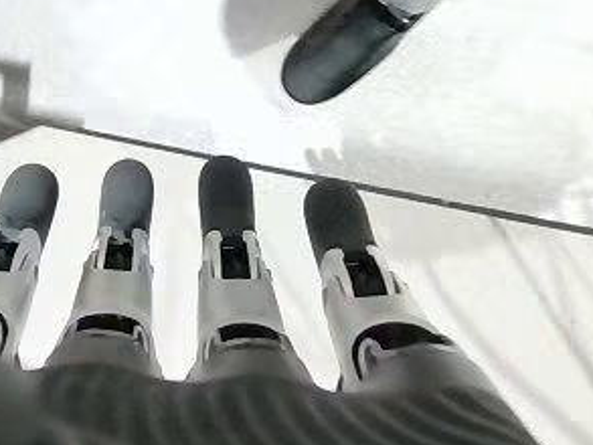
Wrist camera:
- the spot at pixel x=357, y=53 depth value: 0.523 metres.
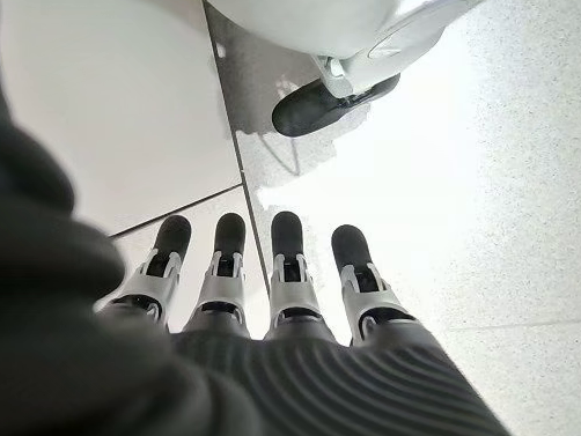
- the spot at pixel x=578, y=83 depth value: 0.482 metres.
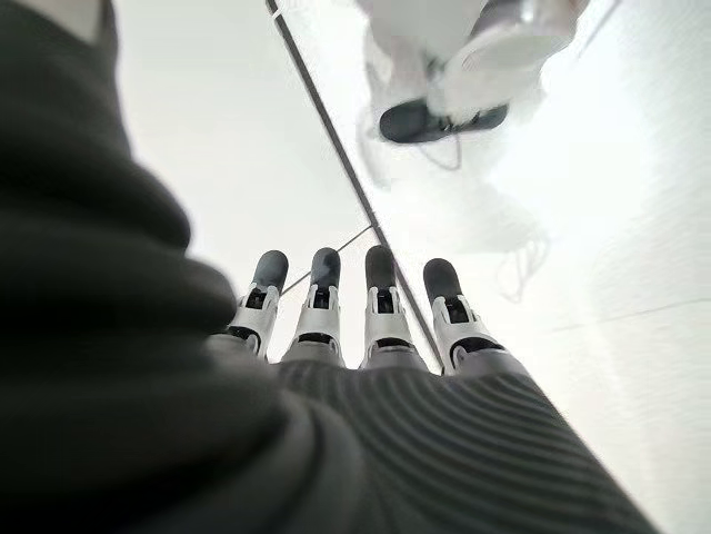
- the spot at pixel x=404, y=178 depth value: 0.601 metres.
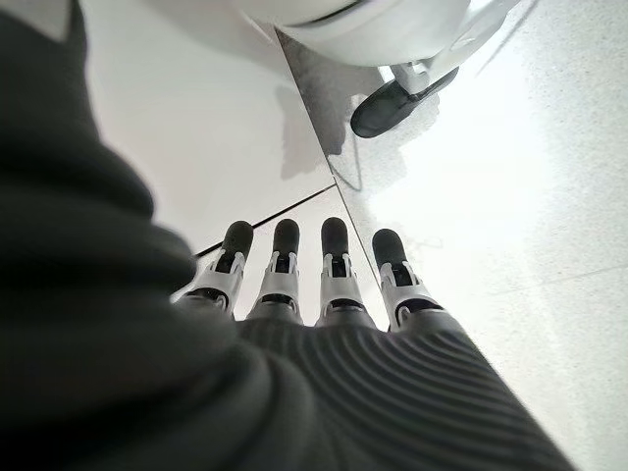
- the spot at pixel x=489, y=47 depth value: 0.439 metres.
